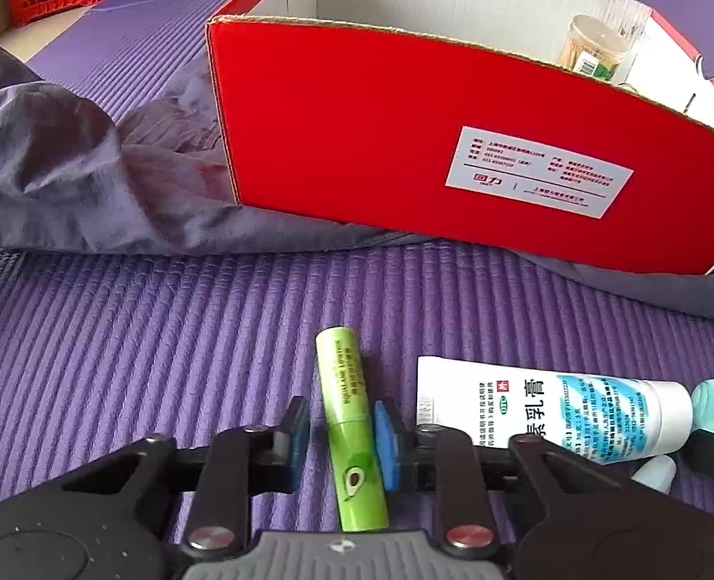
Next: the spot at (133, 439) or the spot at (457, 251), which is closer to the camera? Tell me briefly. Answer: The spot at (133, 439), I think.
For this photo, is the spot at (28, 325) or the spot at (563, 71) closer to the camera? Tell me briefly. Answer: The spot at (563, 71) is nearer.
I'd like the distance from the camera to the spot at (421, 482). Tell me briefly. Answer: Around 3.7 inches.
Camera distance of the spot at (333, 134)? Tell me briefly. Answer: 7.0 inches from the camera.
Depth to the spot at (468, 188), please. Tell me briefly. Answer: Estimated at 7.7 inches.
